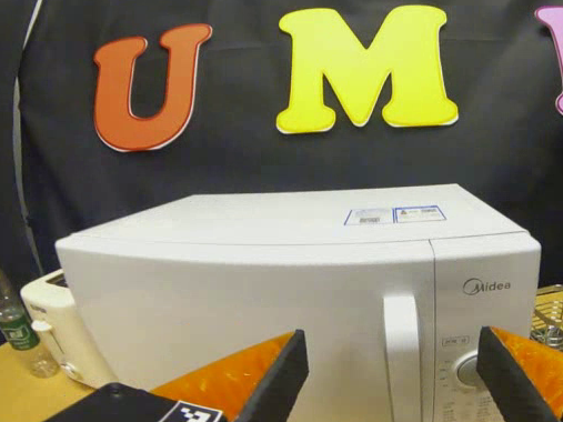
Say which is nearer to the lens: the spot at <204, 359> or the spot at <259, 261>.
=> spot at <259, 261>
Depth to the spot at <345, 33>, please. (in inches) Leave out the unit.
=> 23
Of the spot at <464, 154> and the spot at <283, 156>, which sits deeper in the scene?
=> spot at <283, 156>
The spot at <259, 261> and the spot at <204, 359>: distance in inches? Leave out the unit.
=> 4
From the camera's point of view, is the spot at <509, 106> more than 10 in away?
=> Yes.
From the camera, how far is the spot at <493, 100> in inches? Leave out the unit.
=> 21
